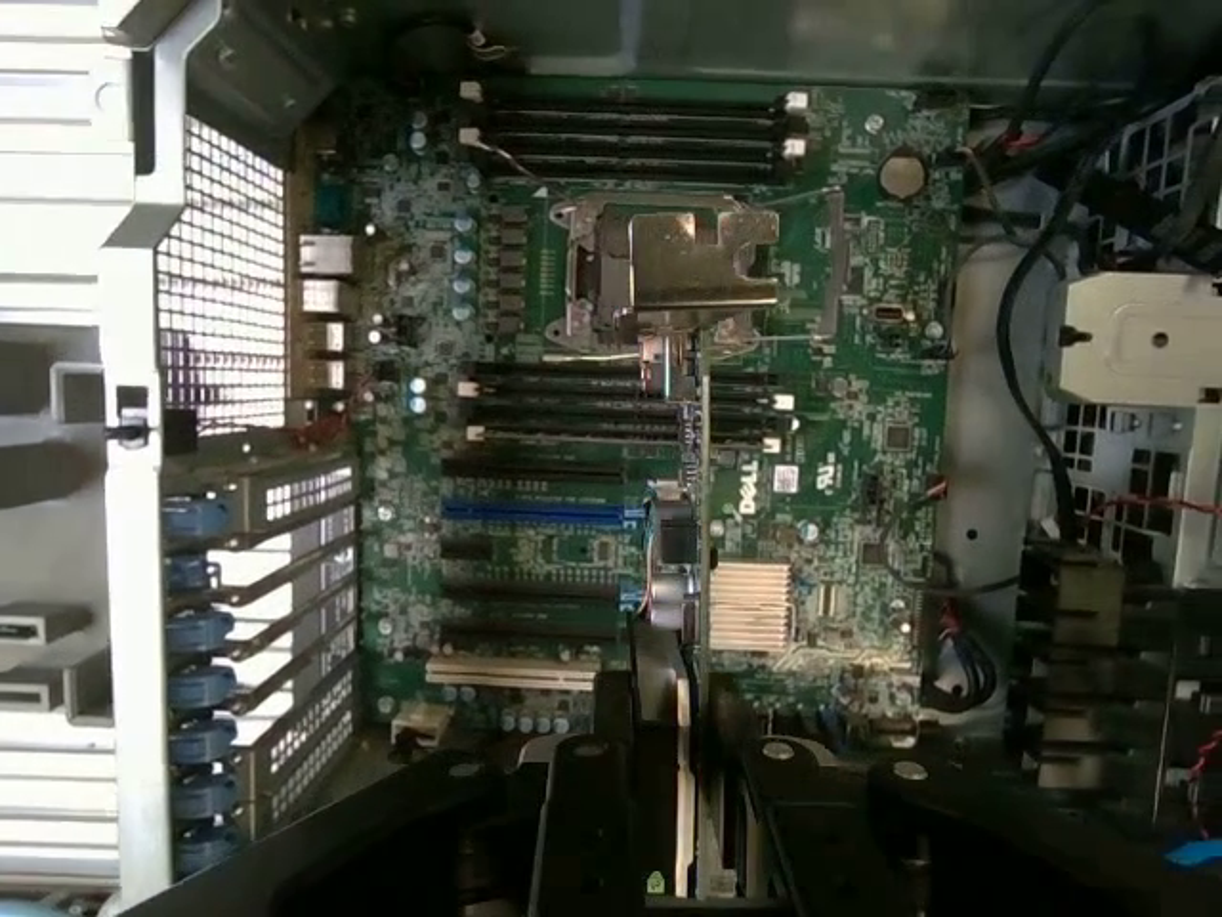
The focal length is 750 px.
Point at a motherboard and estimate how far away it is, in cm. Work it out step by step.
Pixel: (537, 218)
Edges: (352, 403), (944, 413)
Size in pixels = √((944 - 352)² + (413 - 403)²) = 592 px
True size ≈ 28.7 cm
Depth = focal length · true size / size in pixels = 750 · 28.7 / 592 = 36.4 cm
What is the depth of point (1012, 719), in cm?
32.3
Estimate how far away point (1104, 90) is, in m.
0.333
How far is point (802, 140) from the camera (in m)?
0.332
